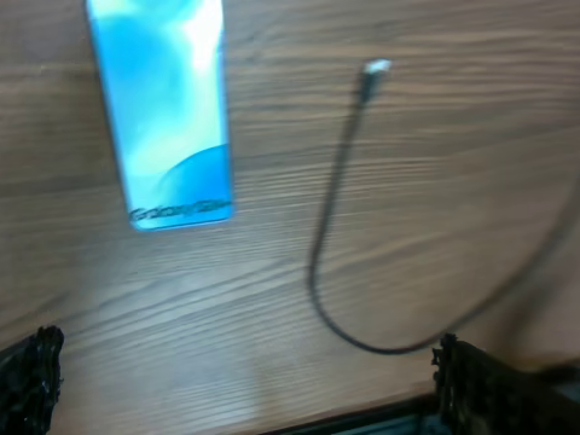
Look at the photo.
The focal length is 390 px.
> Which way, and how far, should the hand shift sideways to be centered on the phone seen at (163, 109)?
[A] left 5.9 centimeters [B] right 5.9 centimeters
[A]
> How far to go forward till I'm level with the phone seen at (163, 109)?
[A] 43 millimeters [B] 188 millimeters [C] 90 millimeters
[B]
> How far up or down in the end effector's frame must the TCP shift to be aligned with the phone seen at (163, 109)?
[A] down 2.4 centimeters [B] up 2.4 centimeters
[B]
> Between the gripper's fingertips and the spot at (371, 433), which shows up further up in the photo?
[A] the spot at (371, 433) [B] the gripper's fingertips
[B]
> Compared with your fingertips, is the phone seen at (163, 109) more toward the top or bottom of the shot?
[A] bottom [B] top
[B]
